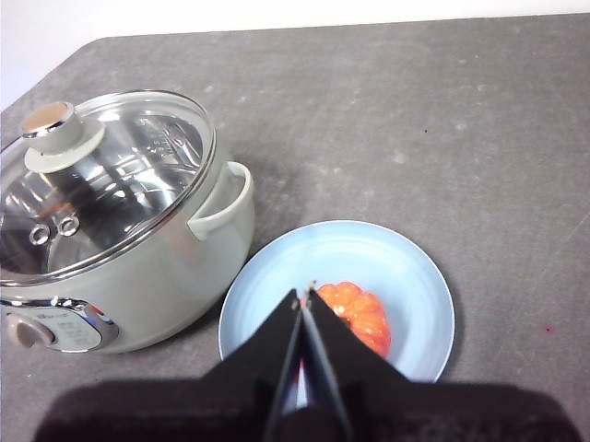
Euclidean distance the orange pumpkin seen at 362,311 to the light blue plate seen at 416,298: 3.0 inches
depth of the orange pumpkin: 12.4 inches
